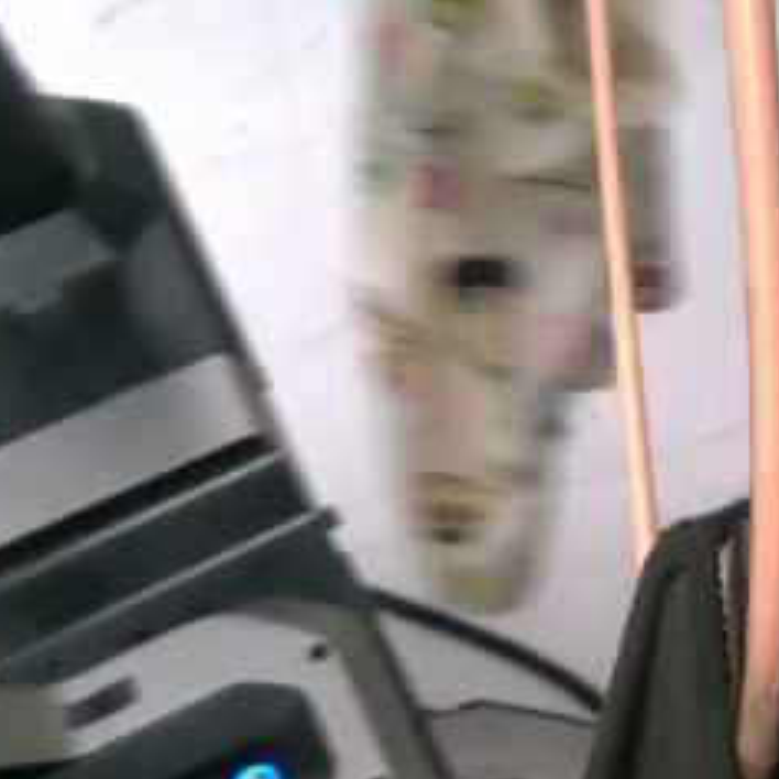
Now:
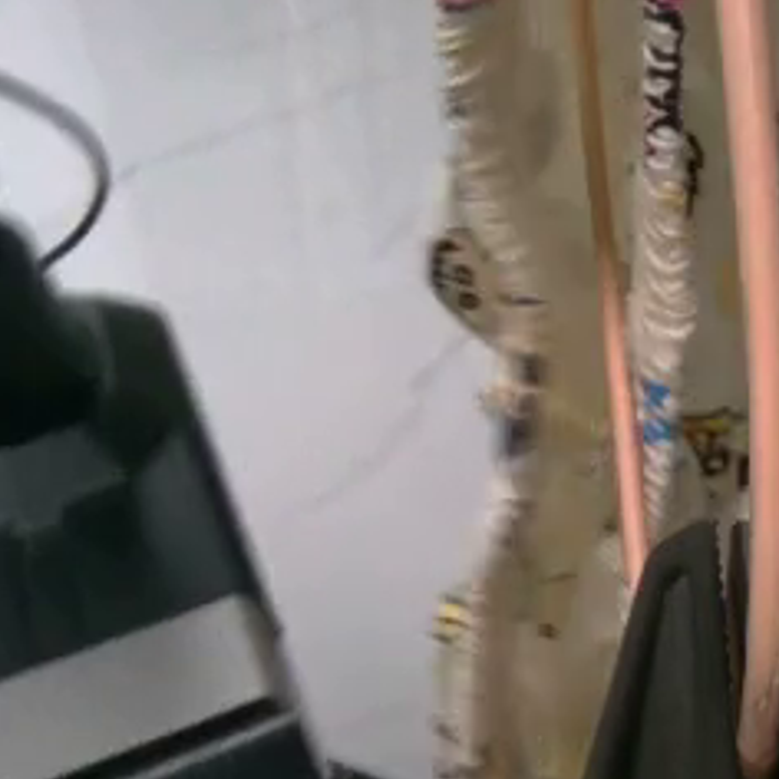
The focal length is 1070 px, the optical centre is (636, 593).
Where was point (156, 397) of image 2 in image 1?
[136, 186]
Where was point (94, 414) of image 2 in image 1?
[79, 200]
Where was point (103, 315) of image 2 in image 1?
[80, 110]
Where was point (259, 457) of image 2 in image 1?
[262, 300]
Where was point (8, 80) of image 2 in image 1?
out of view
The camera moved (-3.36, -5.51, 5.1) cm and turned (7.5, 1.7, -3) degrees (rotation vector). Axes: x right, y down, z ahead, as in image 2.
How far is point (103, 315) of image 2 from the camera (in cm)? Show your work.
In image 1: (80, 110)
Lens distortion: too large to triangulate
Estimated depth: about 50.0 cm
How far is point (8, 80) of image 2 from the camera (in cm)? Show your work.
In image 1: out of view, so can't triangulate
Estimated depth: about 200.6 cm
